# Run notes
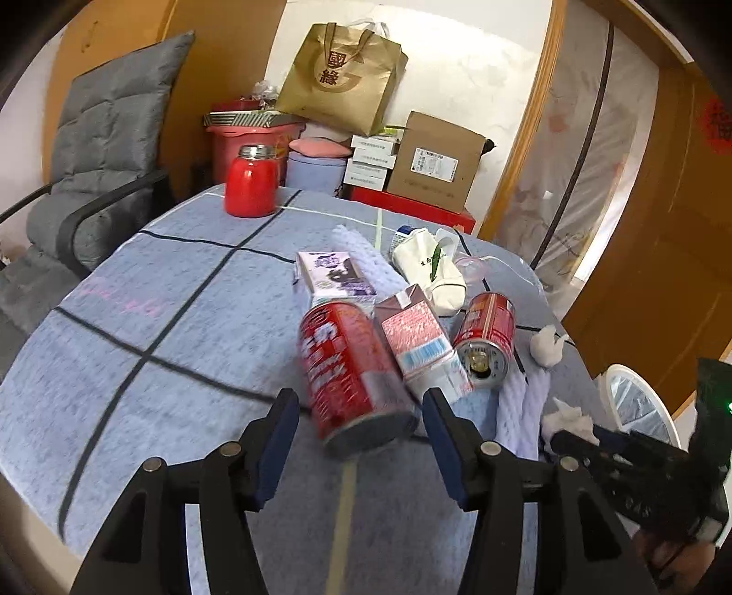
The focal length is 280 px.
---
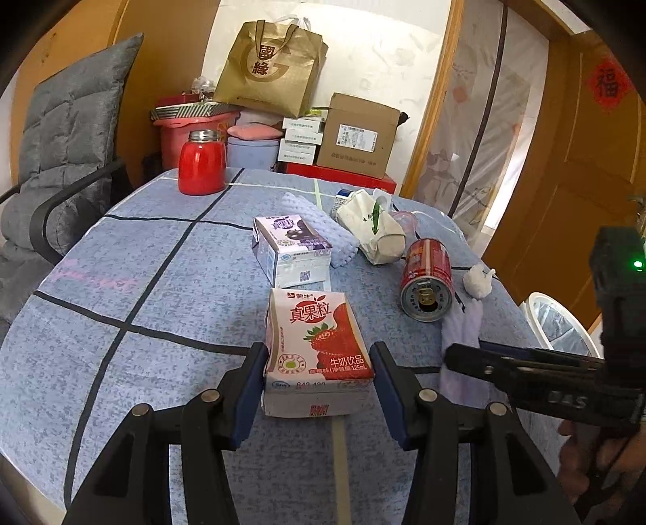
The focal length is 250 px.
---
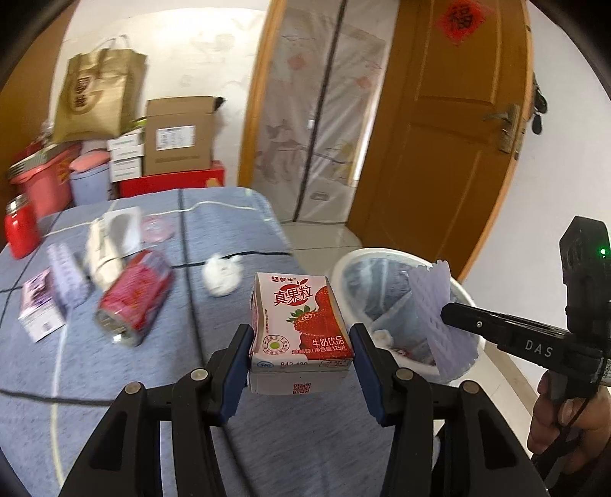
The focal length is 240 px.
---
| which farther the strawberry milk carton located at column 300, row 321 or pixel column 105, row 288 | Pixel column 105, row 288 |
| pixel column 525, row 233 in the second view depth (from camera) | 101 centimetres |
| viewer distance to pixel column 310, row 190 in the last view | 146 centimetres |
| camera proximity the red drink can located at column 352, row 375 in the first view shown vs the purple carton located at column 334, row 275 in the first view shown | The red drink can |
